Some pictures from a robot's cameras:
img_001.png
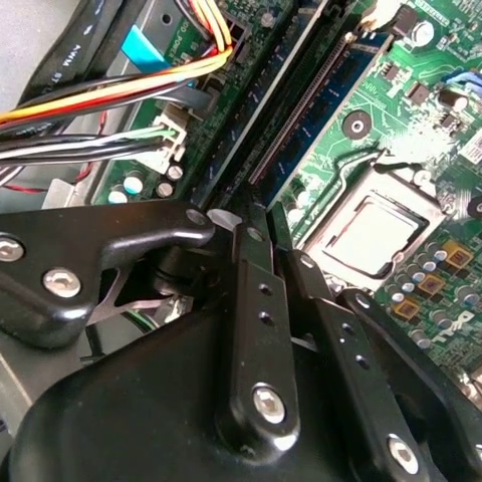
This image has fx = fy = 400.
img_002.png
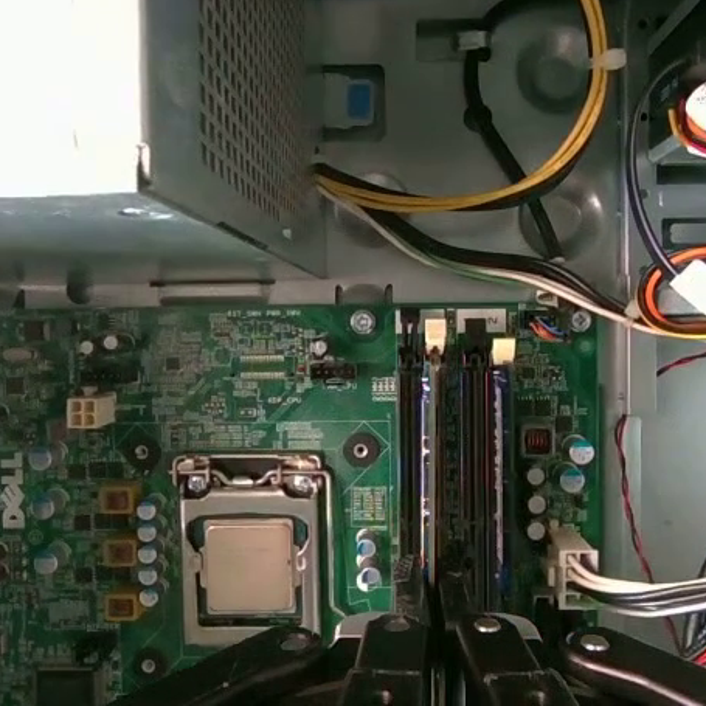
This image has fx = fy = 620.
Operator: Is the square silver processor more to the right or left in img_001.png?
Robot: right
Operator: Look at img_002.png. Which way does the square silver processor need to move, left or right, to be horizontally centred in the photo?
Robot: right
